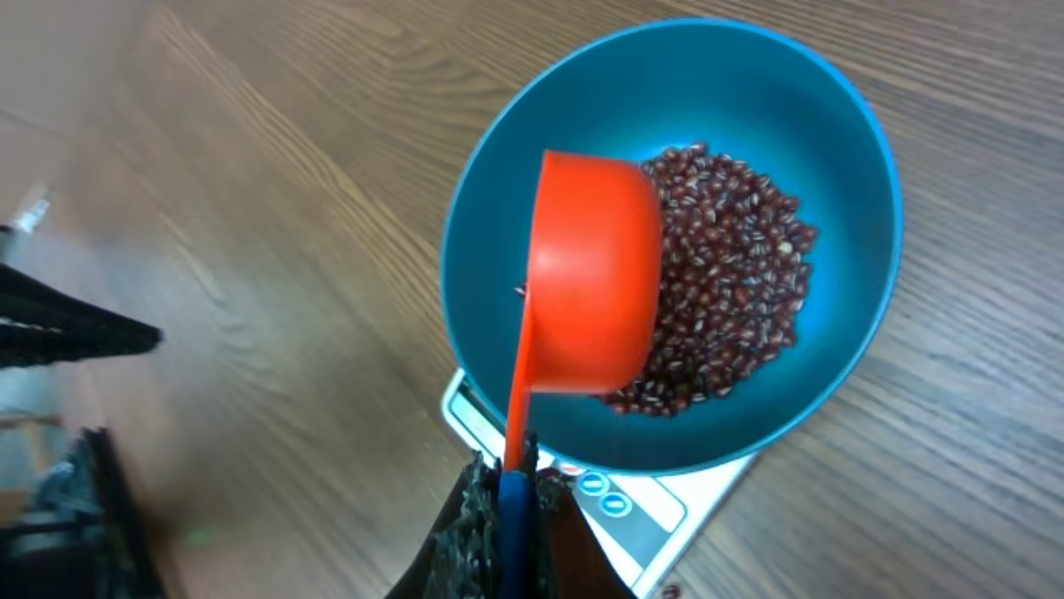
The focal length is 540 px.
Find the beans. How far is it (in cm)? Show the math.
Location: (730, 285)
Edges: (695, 403), (736, 160)
Span in the image = √((736 - 695)² + (403 - 160)²) = 246 px
Physical span ≈ 10.8 cm
Distance from the camera = focal length × physical span / span in the image = 540 × 10.8 / 246 = 23.7 cm
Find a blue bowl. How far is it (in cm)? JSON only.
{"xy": [532, 115], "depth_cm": 23.9}
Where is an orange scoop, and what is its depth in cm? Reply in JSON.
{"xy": [592, 273], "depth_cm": 13.1}
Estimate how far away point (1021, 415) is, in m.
0.21
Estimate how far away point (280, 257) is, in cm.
46.1
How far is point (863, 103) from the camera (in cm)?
16.2
